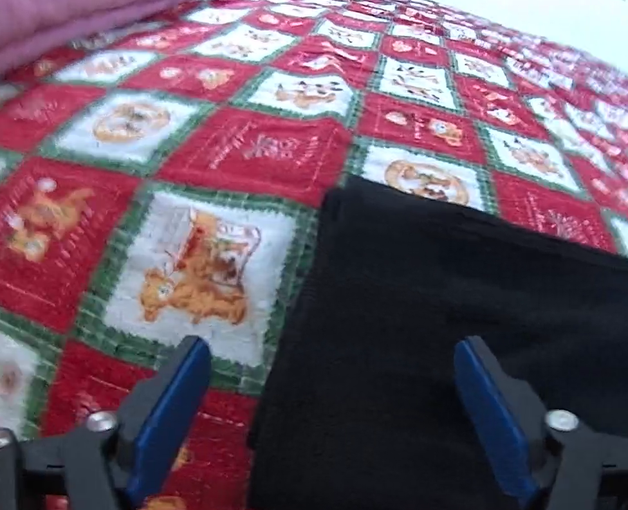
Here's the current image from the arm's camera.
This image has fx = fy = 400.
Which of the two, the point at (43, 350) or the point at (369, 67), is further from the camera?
The point at (369, 67)

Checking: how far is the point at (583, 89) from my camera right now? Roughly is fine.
Around 23 inches

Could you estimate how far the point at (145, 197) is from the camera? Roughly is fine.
Around 7 inches

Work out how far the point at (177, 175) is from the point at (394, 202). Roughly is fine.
Around 4 inches

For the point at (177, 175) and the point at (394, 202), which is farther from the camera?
The point at (177, 175)

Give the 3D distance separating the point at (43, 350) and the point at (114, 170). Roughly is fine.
Around 4 inches

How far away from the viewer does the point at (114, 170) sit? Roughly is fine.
Around 8 inches

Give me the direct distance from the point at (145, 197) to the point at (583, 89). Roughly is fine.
Around 31 inches

